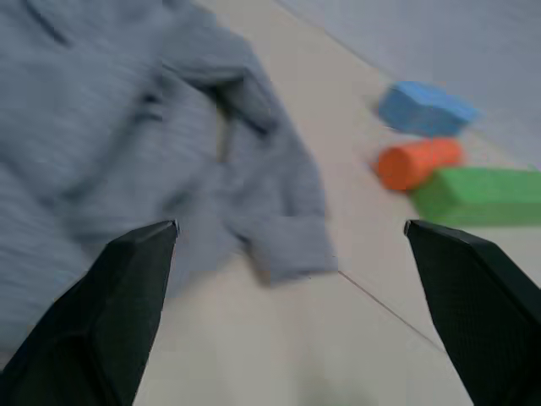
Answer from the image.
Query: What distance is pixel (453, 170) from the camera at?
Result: 311mm
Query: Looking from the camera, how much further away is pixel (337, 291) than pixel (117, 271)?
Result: 158mm
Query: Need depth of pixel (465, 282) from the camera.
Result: 75mm
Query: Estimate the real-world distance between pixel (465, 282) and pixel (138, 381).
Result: 77mm
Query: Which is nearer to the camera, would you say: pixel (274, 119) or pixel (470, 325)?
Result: pixel (470, 325)
